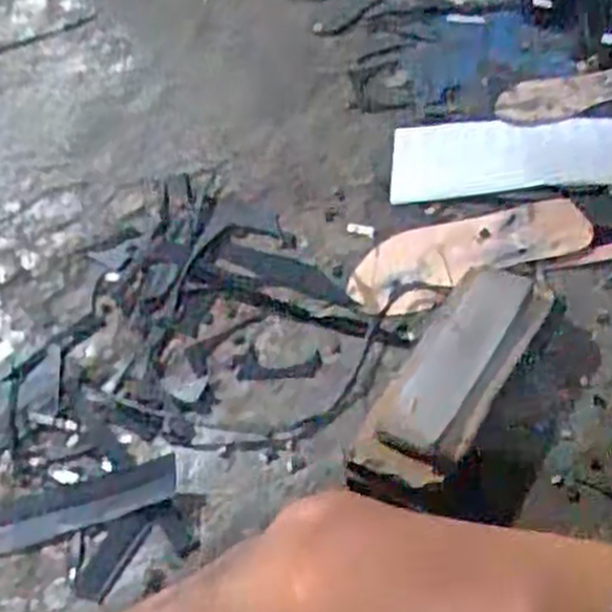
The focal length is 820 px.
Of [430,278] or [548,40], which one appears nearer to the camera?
[430,278]

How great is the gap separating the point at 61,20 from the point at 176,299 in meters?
0.524

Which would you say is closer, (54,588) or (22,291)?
(54,588)

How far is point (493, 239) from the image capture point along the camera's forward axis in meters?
0.826

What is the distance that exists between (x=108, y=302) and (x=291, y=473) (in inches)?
11.21

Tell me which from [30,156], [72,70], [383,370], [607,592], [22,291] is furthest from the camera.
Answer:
[72,70]

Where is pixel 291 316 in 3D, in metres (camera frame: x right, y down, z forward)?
(-0.011, 0.012, 0.814)

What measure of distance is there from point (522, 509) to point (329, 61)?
727mm

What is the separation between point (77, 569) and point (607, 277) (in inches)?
21.24

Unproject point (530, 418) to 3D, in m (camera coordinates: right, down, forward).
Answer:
(0.190, 0.095, 0.668)

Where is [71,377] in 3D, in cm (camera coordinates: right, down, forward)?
(-21.0, 6.8, 80.3)

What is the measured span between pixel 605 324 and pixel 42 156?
65.5 centimetres

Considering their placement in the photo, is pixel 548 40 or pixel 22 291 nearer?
pixel 22 291

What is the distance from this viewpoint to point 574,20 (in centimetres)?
110.2

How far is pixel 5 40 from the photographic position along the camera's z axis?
1.176 metres

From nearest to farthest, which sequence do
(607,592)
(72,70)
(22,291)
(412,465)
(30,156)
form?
(607,592) < (412,465) < (22,291) < (30,156) < (72,70)

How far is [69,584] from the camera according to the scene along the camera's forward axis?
0.658m

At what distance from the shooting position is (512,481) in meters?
0.630

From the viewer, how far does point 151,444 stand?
29.08 inches

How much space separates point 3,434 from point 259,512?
0.808 feet

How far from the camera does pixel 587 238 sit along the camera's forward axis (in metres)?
0.818

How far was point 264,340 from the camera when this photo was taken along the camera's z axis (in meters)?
0.801

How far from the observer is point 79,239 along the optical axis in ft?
3.027
